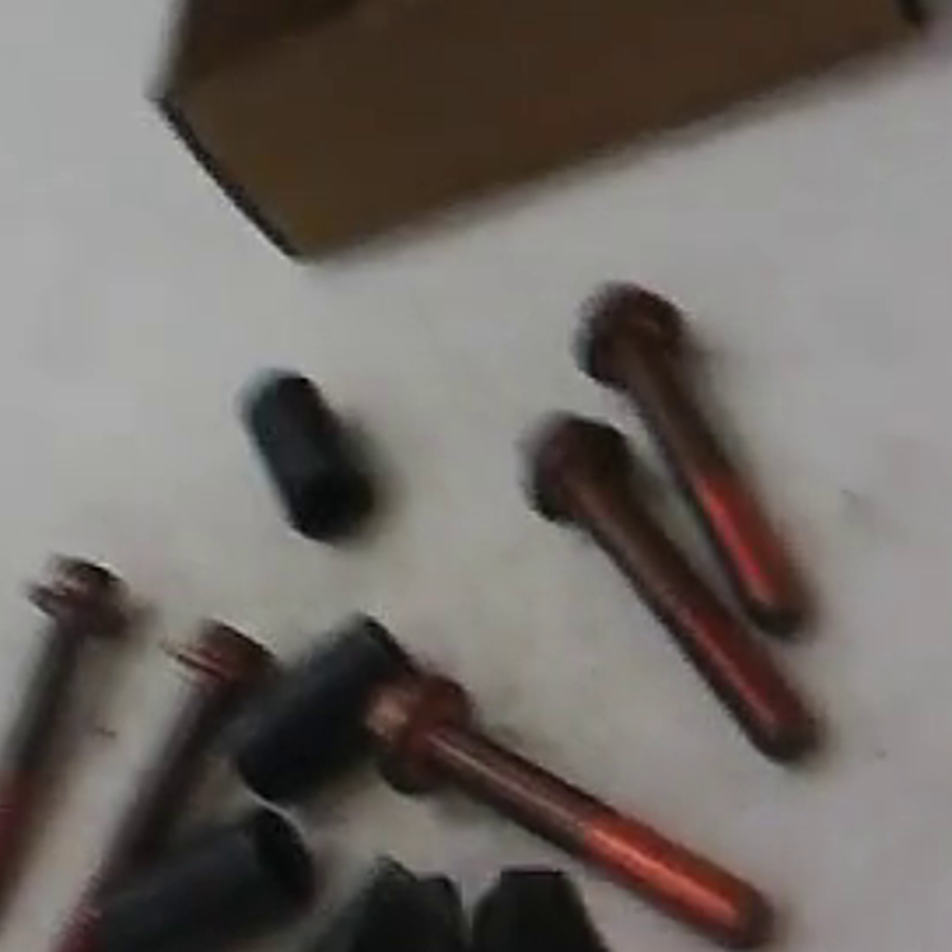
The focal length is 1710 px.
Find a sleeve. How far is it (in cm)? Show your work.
Location: (204, 897)
Edges: (171, 845), (228, 949)
Size in pixels = √((228 − 171)² + (949 − 845)²) = 119 px
Real size ≈ 2.0 cm
Distance from the camera = focal length × real size / size in pixels = 1710 × 2.0 / 119 = 28.7 cm
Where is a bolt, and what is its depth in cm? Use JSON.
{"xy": [572, 810], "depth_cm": 26.1}
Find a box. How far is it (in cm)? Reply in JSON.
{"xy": [530, 19], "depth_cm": 33.1}
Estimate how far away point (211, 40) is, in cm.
38.4
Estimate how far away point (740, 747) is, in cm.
26.4
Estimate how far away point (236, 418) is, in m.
0.383
